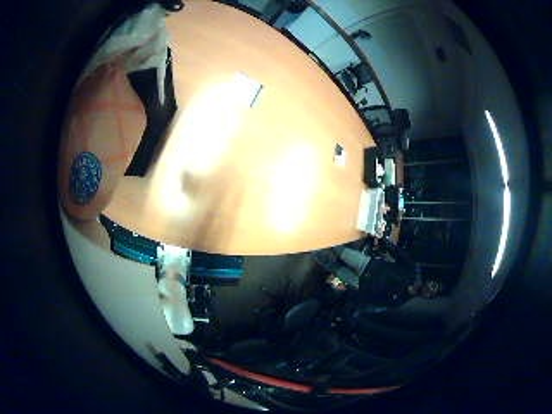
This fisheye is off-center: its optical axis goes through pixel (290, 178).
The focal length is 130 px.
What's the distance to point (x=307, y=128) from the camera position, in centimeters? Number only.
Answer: 74
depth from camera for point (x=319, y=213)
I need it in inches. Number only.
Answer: 31
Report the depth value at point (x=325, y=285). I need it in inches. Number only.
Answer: 70
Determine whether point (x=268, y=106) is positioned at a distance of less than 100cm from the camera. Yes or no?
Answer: yes
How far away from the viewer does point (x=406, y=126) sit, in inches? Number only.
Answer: 45
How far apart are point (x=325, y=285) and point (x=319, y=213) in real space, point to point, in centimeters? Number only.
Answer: 197
